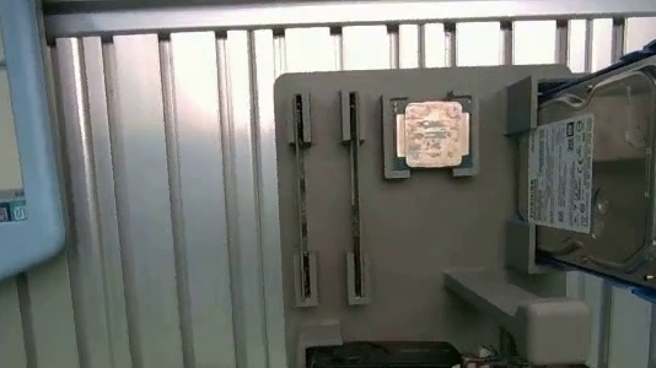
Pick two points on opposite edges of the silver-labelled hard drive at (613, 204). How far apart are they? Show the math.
True size: about 10.3 cm
Edges: (611, 69), (615, 277)
Size in the image = sqrt((615 - 611)^2 + (277 - 69)^2) = 208 px
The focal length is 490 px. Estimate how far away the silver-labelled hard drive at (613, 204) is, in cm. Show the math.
Depth = focal length * true size / size in the image = 490 * 10.3 / 208 = 24.3 cm
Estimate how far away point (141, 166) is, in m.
0.346
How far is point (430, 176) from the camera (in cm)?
34.2
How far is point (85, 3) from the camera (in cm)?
33.1
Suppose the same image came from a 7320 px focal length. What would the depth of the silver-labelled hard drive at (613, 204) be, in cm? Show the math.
Depth = focal length * true size / size in the image = 7320 * 10.3 / 208 = 362.5 cm
